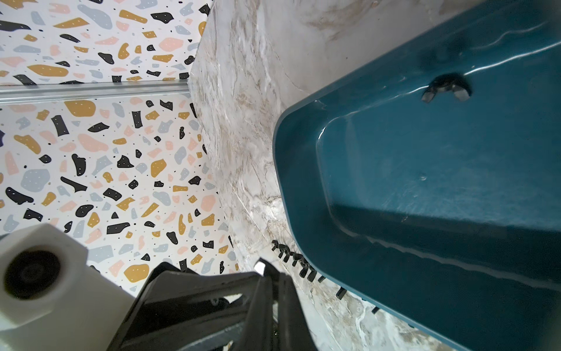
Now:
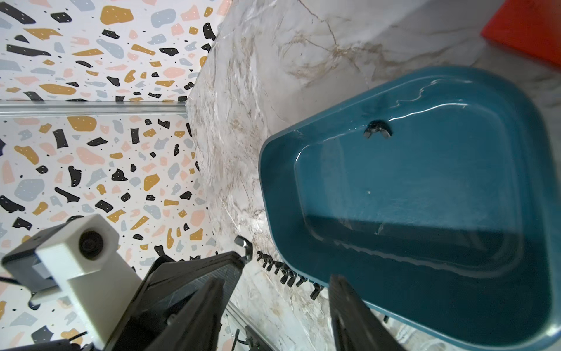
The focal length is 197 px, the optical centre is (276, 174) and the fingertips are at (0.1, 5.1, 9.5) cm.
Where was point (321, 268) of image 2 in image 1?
[351, 271]
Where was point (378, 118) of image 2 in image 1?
[451, 70]
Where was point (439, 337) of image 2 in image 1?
out of view
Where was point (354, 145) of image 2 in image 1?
[403, 114]
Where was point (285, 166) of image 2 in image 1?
[304, 146]
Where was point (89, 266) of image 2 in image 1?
[28, 311]
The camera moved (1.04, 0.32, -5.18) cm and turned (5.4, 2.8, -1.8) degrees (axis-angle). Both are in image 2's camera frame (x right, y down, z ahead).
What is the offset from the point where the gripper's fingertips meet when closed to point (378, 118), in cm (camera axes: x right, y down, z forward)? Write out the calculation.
In image 1: (451, 70)
Lens distortion: small
With the camera's turn undone = (451, 70) rotated by (-5.4, -2.8, 1.8) degrees = (430, 101)
Disparity in x = 430 − 378 = 52 px
Pixels from centre = 430 − 276 = 154 px
Depth = (focal length × move right − pixels from centre × move ahead) ÷ disparity = (197 × 1.04 − 154 × (-5.18)) ÷ 52 = (204.88 − (-797.72)) ÷ 52 = 1002.6 ÷ 52 = 19.3 cm
Right of the camera ≈ 10.1 cm
Down from the camera ≈ -5.1 cm
From the fingertips = (right, down, depth) − fingertips = (10.1, -5.1, 19.3) − (0.1, 5.1, 9.5) = (10.0, -10.2, 9.8) cm
Between the fingers? no
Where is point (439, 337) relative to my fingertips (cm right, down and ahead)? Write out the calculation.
In image 1: out of view, so can't triangulate
Depth by eye ≈ 13.0 cm
Right of the camera ≈ 10.8 cm
Down from the camera ≈ 10.1 cm
From the fingertips = (right, down, depth) − fingertips = (10.8, 10.1, 13.0) − (0.1, 5.1, 9.5) = (10.7, 5.0, 3.5) cm
Between the fingers? no
